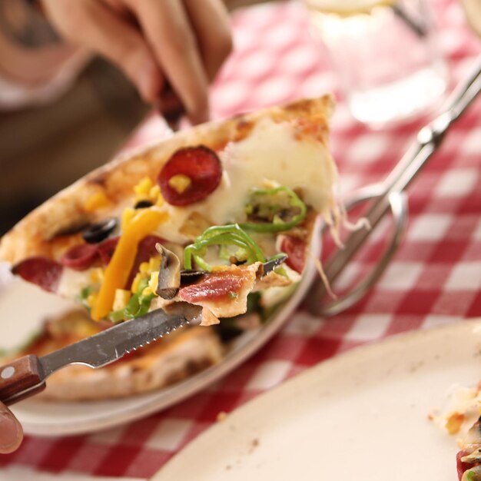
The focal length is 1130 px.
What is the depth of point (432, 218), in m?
0.666
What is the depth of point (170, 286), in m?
0.493
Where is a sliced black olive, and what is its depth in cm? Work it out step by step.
Pixel: (99, 230)
Opposite edges: (84, 240), (117, 221)
Span in pixels = √((117 − 84)² + (240 − 221)²) = 38 px
True span ≈ 2.0 cm
Depth = focal length × true span ÷ span in pixels = 1130 × 2.0 ÷ 38 = 59.5 cm
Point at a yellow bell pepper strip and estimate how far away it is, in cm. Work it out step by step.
Pixel: (124, 258)
Opposite edges: (93, 319), (150, 209)
Span in pixels = √((150 − 93)² + (319 − 209)²) = 124 px
True span ≈ 6.1 cm
Depth = focal length × true span ÷ span in pixels = 1130 × 6.1 ÷ 124 = 55.6 cm
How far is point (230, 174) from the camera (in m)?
0.570
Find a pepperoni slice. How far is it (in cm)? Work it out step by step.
Pixel: (214, 286)
Opposite edges: (180, 296), (247, 276)
Span in pixels = √((247 − 180)² + (296 − 276)²) = 70 px
True span ≈ 3.0 cm
Depth = focal length × true span ÷ span in pixels = 1130 × 3.0 ÷ 70 = 48.4 cm
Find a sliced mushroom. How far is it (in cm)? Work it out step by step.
Pixel: (168, 273)
Opposite edges: (167, 249), (170, 298)
Span in pixels = √((170 − 167)² + (298 − 249)²) = 49 px
True span ≈ 2.2 cm
Depth = focal length × true span ÷ span in pixels = 1130 × 2.2 ÷ 49 = 50.7 cm
